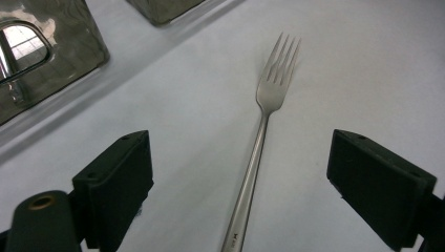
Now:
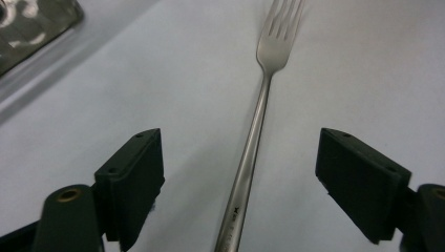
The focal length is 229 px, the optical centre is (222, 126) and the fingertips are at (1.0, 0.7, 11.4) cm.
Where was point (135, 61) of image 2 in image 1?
[151, 97]
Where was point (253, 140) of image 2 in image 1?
[252, 171]
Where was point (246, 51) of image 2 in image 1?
[247, 94]
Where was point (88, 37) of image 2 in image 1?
[112, 75]
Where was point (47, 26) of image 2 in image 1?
[79, 66]
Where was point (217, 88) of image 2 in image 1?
[221, 124]
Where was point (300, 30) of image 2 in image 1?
[293, 78]
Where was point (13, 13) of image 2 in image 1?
[54, 54]
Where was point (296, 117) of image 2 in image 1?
[291, 152]
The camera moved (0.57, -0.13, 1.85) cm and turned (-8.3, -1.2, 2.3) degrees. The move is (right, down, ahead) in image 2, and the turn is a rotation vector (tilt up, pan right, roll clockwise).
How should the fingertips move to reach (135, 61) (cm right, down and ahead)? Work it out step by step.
Same point in image 1: (151, 97)
Lens distortion: small
Corrected for the turn = (151, 97) rotated by (8.3, 1.2, -2.3) degrees = (152, 66)
Parallax in x = 152 - 135 = 17 px
Pixels from centre = 152 - 222 = -70 px
Depth = (focal length · move right - pixels from centre · move ahead) / parallax = (229 · 0.57 - (-70) · 1.85) / 17 = (130.53 - (-129.5)) / 17 = 260.03 / 17 = 15.3 cm
Right of the camera = (x - centre x) · depth / focal length = (135 - 222) · 15.3 / 229 = -5.8 cm
Down from the camera = (y - centre y) · depth / focal length = (61 - 126) · 15.3 / 229 = -4.3 cm
From the fingertips = (right, down, depth) - fingertips = (-5.8, -4.3, 15.3) - (1.0, 0.7, 11.4) = (-6.8, -5.0, 3.9) cm
Would the fingertips close on that exact spot? no
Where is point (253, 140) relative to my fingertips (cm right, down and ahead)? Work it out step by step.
Same point in image 1: (252, 171)
Lens distortion: small
Corrected for the turn = (252, 171) rotated by (8.3, 1.2, -2.3) degrees = (257, 136)
Parallax in x = 257 - 253 = 4 px, too small to triangulate
Depth by eye ≈ 14.7 cm
Right of the camera = (x - centre x) · depth / focal length = (253 - 222) · 14.7 / 229 = 2.0 cm
Down from the camera = (y - centre y) · depth / focal length = (140 - 126) · 14.7 / 229 = 0.9 cm
From the fingertips = (right, down, depth) - fingertips = (2.0, 0.9, 14.7) - (1.0, 0.7, 11.4) = (1.0, 0.2, 3.3) cm
Would the fingertips close on that exact spot? no
